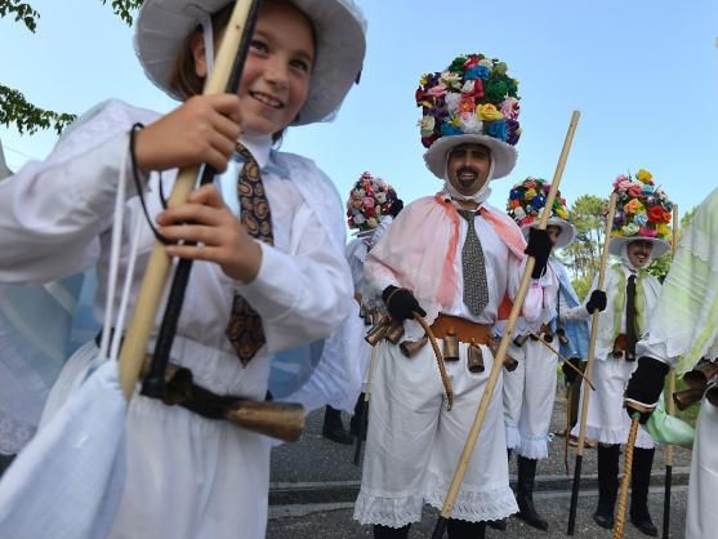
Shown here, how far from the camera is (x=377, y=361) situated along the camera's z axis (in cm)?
413

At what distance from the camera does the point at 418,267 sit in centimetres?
415

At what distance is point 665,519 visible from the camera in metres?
5.27

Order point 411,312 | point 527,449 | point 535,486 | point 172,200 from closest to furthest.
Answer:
point 172,200, point 411,312, point 527,449, point 535,486

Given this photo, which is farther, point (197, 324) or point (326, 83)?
point (326, 83)

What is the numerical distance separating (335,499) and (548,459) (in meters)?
3.64

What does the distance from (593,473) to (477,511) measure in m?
4.74

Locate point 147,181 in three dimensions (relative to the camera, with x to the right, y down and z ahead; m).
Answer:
(-0.40, -0.17, 1.36)

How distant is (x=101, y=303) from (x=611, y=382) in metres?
5.62

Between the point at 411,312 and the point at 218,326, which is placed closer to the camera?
the point at 218,326

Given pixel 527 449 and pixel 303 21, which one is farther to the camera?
pixel 527 449

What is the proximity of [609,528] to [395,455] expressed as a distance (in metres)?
2.69

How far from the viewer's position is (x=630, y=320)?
21.3ft

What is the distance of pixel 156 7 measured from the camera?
6.02 ft

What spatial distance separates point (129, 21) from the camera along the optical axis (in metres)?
6.66

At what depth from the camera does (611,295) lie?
681cm

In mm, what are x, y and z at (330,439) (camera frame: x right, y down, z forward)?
(-297, 1819, 7834)

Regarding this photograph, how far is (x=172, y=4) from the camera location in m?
1.82

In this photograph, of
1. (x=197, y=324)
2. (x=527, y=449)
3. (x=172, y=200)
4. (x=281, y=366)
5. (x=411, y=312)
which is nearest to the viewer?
(x=172, y=200)

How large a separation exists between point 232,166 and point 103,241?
1.08ft

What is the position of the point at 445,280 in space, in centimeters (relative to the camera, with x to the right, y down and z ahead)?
(50, 6, 411)

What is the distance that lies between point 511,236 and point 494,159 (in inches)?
20.2

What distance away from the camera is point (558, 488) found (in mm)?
7120
